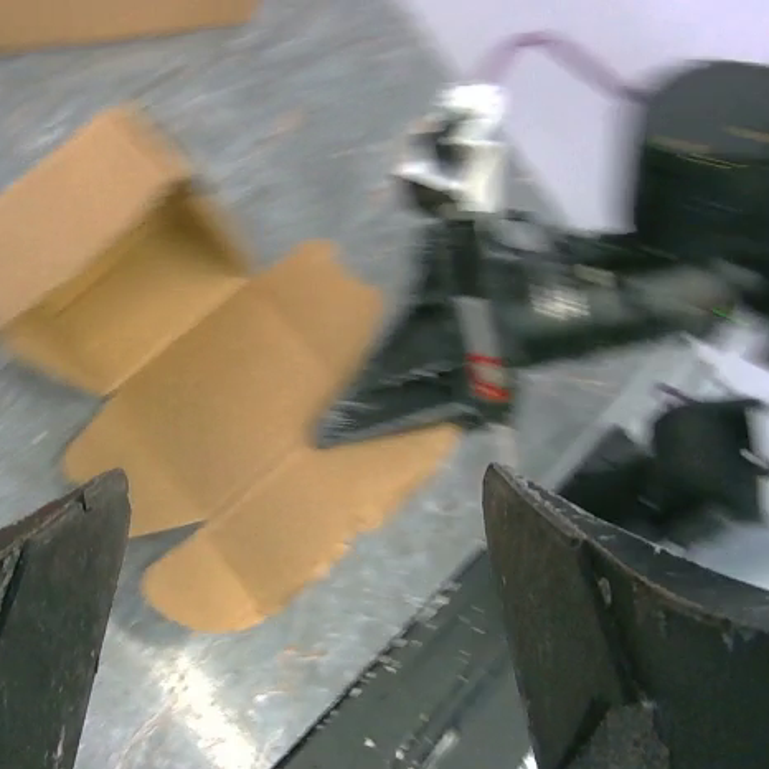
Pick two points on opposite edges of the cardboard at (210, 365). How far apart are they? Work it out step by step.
Physical size ≈ 22.9 cm
Opposite edges: (64, 144), (338, 557)
Apparent size = √((338 - 64)² + (557 - 144)²) = 496 px
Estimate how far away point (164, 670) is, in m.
0.33
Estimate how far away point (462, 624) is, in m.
0.42
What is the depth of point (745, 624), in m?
0.06
